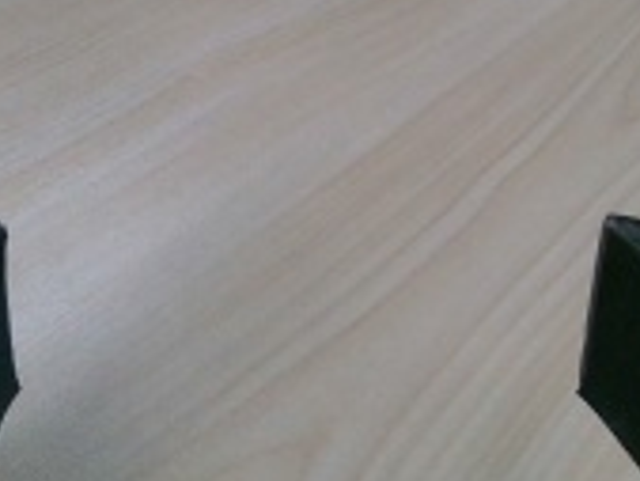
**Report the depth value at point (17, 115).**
16.2 cm from the camera.

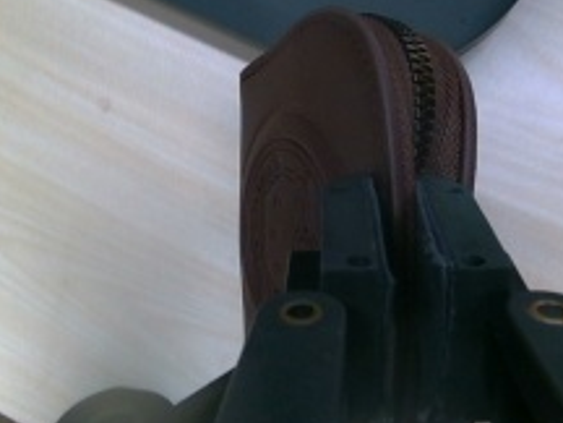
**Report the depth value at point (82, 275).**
27.1 cm from the camera.

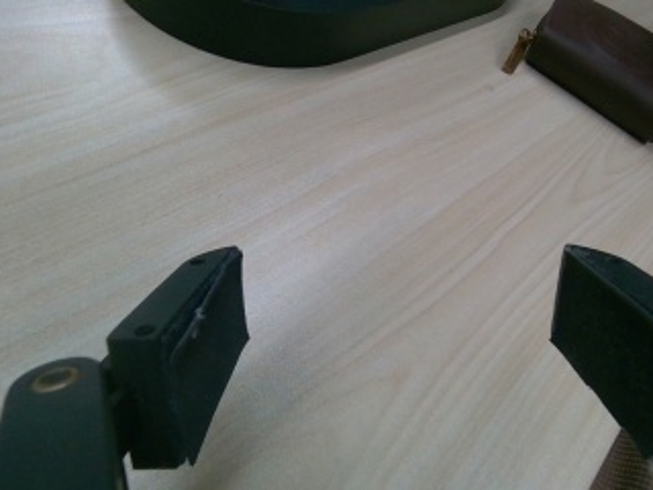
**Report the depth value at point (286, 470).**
12.8 cm from the camera.

